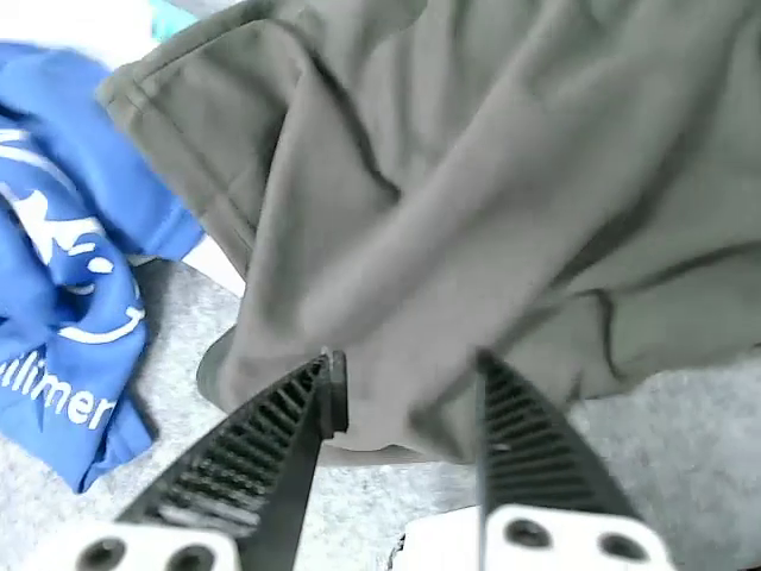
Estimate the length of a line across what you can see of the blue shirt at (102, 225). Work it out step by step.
Real span ≈ 20.5 cm
Opposite edges: (102, 63), (102, 475)
Span in the image = 475 - 63 = 412 px
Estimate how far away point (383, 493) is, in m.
0.257
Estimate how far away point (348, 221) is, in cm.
24.3
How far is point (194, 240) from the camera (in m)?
0.252
